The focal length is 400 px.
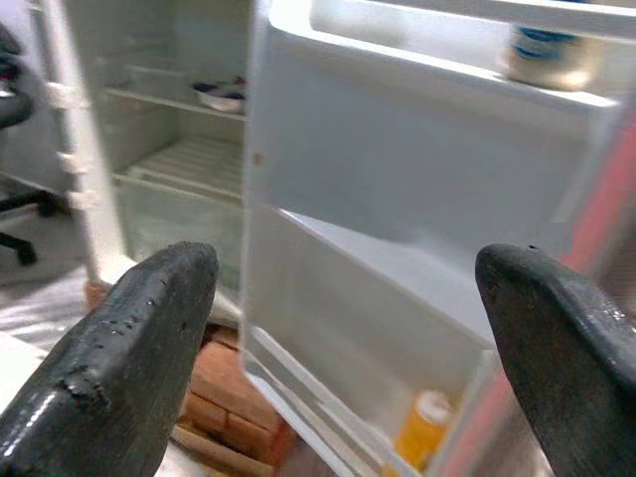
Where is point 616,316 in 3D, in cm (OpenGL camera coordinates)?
(4.9, -1.4, -6.4)

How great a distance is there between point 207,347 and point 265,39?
63.4 centimetres

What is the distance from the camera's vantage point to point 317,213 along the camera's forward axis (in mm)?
486

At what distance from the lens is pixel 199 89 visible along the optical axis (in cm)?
70.4

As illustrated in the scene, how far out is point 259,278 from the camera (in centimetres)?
58.0

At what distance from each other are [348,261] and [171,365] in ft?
1.278

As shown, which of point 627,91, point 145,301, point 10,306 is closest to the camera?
point 145,301

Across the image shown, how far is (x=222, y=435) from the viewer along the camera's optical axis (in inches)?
32.17

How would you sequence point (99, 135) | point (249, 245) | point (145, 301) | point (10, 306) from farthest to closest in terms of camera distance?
point (10, 306)
point (99, 135)
point (249, 245)
point (145, 301)

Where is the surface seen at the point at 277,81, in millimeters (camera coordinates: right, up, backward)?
(-43, 167, -440)

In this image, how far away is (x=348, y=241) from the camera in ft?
1.467

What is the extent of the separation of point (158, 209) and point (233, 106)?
29.8 centimetres

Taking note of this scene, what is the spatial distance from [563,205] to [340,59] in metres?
0.235

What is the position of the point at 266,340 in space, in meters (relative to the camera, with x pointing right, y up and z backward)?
(-0.076, -0.164, -0.610)

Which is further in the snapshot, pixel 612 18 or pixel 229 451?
pixel 229 451

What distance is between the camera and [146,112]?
2.887ft

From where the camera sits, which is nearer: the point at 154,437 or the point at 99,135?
the point at 154,437

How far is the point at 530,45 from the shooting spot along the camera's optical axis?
27.9 centimetres

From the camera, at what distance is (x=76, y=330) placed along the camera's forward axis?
61 mm

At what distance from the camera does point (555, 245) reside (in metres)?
0.304

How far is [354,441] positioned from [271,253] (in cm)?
28.4

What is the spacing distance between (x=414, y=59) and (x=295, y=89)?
160mm

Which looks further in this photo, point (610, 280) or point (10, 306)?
point (10, 306)
